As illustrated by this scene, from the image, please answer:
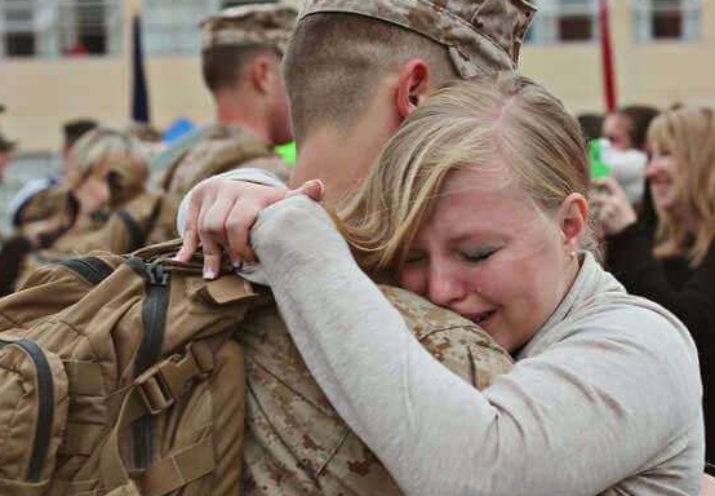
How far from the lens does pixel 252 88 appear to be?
4.06 metres

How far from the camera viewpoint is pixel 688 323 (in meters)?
3.48

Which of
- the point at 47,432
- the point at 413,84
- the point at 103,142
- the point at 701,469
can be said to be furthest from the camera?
the point at 103,142

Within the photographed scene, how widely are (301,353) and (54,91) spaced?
1857cm

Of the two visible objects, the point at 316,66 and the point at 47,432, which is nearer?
the point at 47,432

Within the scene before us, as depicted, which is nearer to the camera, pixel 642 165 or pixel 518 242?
pixel 518 242

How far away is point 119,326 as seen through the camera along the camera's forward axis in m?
1.40

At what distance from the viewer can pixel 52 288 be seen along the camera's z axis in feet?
5.07

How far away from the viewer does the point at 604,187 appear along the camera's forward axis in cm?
374

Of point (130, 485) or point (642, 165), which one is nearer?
point (130, 485)

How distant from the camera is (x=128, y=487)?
1.32 meters

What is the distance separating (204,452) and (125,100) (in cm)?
1813

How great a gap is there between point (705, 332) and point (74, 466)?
2696mm

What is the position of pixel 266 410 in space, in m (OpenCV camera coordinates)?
(-0.14, 0.24, 1.44)

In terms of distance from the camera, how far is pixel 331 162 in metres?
1.83

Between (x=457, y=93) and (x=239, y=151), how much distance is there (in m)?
2.05

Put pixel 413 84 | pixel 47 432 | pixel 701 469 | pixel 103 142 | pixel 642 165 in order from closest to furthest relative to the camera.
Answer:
pixel 47 432 → pixel 701 469 → pixel 413 84 → pixel 642 165 → pixel 103 142

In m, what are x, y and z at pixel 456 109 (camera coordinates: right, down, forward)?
(0.17, -0.24, 1.65)

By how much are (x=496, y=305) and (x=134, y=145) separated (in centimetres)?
362

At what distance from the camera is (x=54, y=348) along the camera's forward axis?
1.40m

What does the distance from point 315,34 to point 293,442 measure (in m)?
0.91

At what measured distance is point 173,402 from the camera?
4.54 feet

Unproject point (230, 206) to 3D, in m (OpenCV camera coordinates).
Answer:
(-0.20, -0.07, 1.49)
